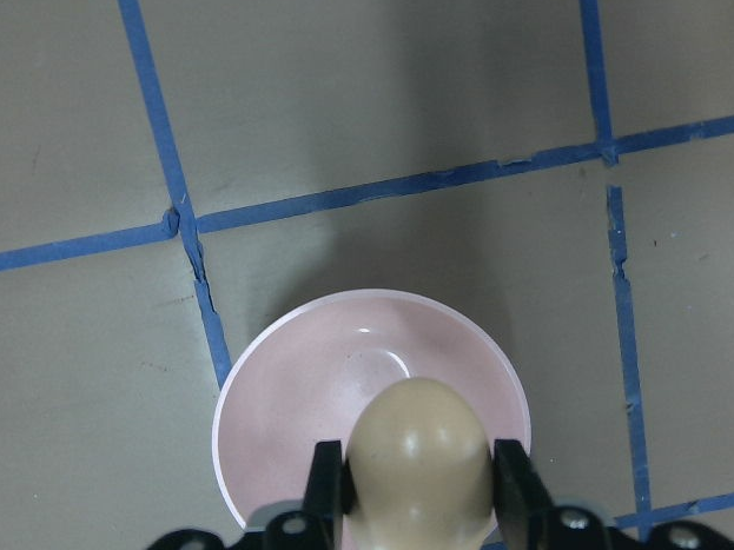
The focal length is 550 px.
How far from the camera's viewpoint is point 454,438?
0.150 m

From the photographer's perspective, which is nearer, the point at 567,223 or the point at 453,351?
the point at 453,351

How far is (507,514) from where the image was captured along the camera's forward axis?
145mm

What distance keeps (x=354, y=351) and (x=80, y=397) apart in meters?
0.161

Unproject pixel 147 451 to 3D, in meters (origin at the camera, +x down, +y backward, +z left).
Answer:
(0.105, -0.326, 0.130)

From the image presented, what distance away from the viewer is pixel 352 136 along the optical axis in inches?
11.76

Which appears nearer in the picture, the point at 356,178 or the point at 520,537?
the point at 520,537

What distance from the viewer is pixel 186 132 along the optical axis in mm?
295

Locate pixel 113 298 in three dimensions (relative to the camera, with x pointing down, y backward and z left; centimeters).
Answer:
(1.3, -30.9, 14.2)

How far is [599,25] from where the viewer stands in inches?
11.57

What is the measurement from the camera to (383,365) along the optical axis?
315 millimetres

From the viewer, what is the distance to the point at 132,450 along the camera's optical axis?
0.325 m

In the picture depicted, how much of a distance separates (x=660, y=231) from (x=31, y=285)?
14.12 inches

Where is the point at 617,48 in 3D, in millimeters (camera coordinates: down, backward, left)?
(-123, -297, -137)

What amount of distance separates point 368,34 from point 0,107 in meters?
0.196

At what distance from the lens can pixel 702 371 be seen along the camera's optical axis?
1.092 ft

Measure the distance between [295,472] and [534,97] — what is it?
24.6 cm

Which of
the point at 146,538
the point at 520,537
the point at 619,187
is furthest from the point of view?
the point at 146,538

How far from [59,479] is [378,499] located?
0.268 metres

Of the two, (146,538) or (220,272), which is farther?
(146,538)

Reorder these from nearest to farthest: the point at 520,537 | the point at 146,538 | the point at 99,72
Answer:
1. the point at 520,537
2. the point at 99,72
3. the point at 146,538

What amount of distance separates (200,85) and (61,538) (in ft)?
0.928

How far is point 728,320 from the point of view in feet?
1.075
